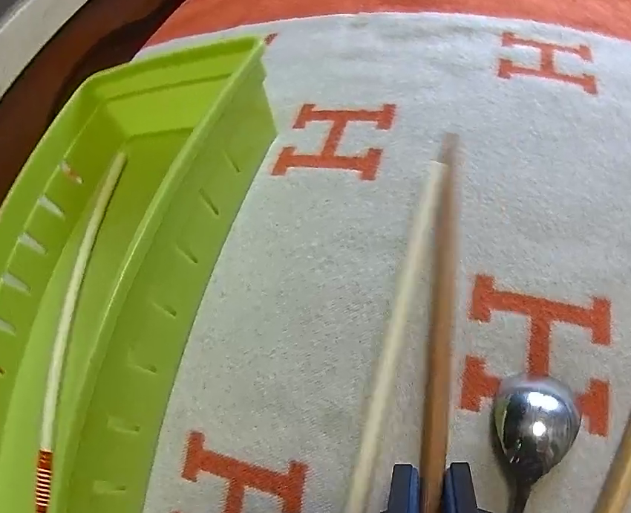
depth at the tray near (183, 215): 14 cm
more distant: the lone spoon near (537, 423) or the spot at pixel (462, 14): the spot at pixel (462, 14)
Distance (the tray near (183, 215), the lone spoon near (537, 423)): 12 cm
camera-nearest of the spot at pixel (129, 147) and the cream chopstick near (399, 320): the cream chopstick near (399, 320)
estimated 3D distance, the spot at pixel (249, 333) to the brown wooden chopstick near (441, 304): 6 cm
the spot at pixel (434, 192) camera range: 15 cm
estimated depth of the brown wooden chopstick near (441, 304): 13 cm
